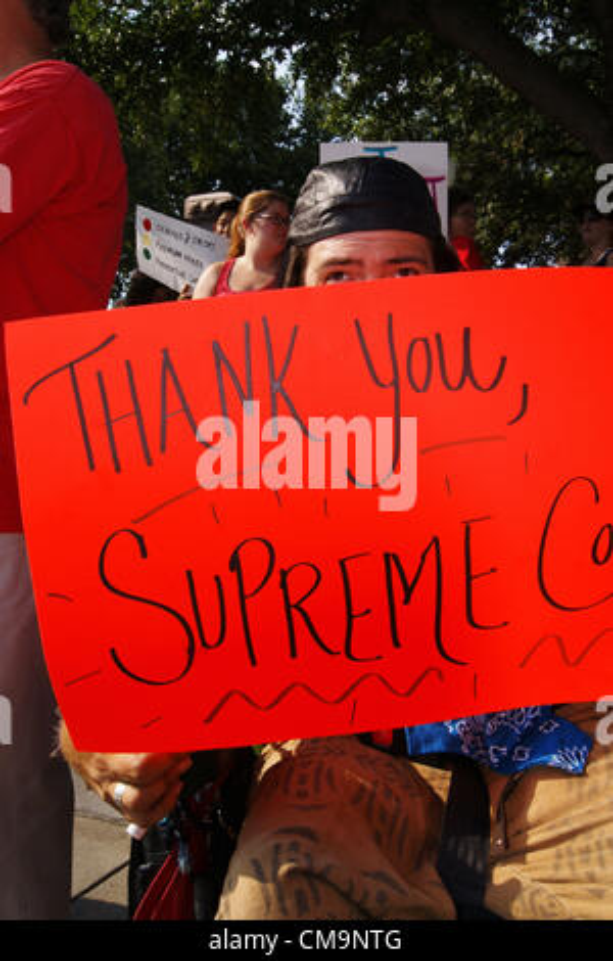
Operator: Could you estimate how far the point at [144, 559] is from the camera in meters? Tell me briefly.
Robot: 1.53 m from the camera.
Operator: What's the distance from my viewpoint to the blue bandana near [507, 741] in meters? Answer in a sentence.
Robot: It's roughly 1.68 m from the lens.
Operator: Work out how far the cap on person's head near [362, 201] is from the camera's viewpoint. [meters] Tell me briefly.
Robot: Roughly 1.92 m.
